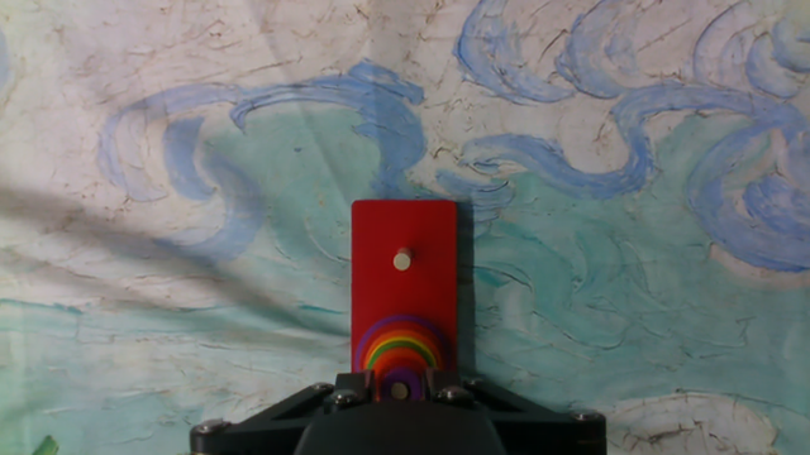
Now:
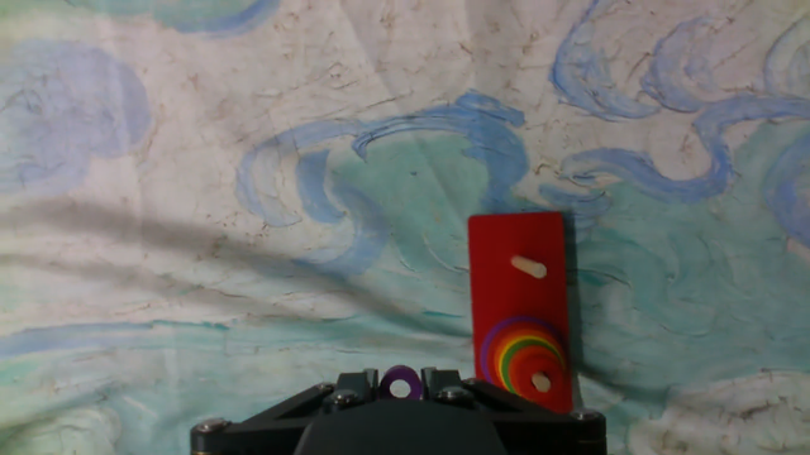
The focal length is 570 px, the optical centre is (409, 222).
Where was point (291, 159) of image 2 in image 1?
[159, 126]
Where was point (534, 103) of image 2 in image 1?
[436, 78]
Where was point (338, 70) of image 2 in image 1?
[219, 28]
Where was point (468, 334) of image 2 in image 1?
[347, 332]
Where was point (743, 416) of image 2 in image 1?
[651, 440]
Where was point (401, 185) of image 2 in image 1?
[283, 162]
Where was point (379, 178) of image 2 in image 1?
[258, 153]
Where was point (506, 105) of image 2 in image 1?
[405, 79]
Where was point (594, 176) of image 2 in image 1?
[497, 164]
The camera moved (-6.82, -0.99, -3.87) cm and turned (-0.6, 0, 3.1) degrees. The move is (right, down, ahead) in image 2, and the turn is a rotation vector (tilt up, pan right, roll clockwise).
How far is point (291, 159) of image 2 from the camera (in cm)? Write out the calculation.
Same point in image 1: (159, 126)
Lens distortion: small
Without the rotation = (159, 126) rotated by (0.6, 0, -3.1) degrees = (154, 134)
Parallax in x = 154 - 291 = -137 px
Pixels from centre = 154 - 409 = -255 px
Depth = (focal length × move right - pixels from centre × move ahead) / parallax = (570 × (-6.82) - (-255) × (-3.87)) / (-137) = (-3887.4 - 986.85) / (-137) = -4874.25 / (-137) = 35.6 cm
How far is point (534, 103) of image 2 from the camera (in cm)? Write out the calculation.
Same point in image 1: (436, 78)
Lens distortion: small
Without the rotation = (436, 78) rotated by (0.6, 0, -3.1) degrees = (428, 70)
Parallax in x = 428 - 534 = -106 px
Pixels from centre = 428 - 409 = 19 px
Depth = (focal length × move right - pixels from centre × move ahead) / parallax = (570 × (-6.82) - 19 × (-3.87)) / (-106) = (-3887.4 - (-73.53)) / (-106) = -3813.87 / (-106) = 36.0 cm
